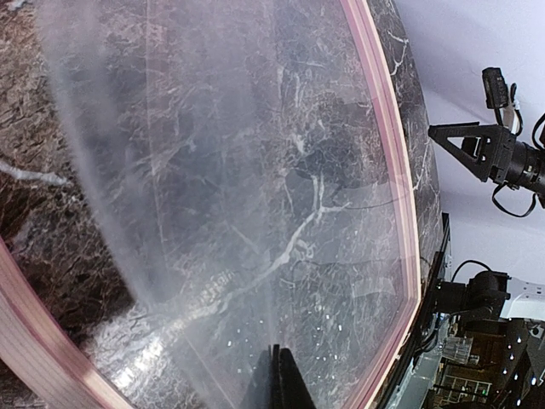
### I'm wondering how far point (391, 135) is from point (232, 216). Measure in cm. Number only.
21

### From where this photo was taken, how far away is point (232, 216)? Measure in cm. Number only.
14

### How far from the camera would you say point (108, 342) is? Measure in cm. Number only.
10

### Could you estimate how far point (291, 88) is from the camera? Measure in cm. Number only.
17

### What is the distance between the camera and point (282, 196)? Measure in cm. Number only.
17

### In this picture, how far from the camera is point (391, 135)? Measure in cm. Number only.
27

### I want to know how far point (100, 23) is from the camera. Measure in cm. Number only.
9

